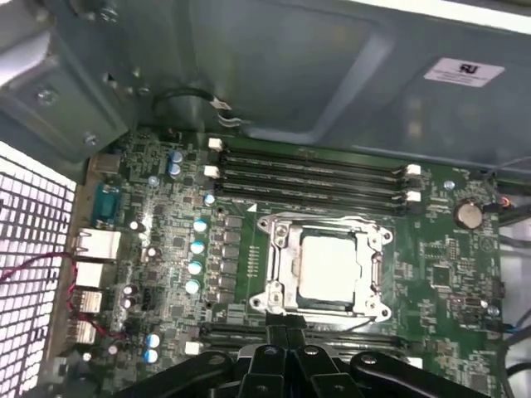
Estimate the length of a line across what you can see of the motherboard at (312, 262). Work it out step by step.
Actual size ≈ 30.1 cm
Endpoints: (86, 260), (499, 265)
Apparent size = √((499 − 86)² + (265 − 260)²) = 413 px
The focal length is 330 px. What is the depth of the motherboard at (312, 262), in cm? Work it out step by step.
Distance from the camera = focal length × actual size / apparent size = 330 × 30.1 / 413 = 24.1 cm
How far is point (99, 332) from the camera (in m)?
0.207
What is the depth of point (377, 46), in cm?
14.2
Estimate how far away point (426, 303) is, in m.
0.246
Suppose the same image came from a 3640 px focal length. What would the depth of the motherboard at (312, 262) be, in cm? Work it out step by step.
Distance from the camera = focal length × actual size / apparent size = 3640 × 30.1 / 413 = 265.3 cm
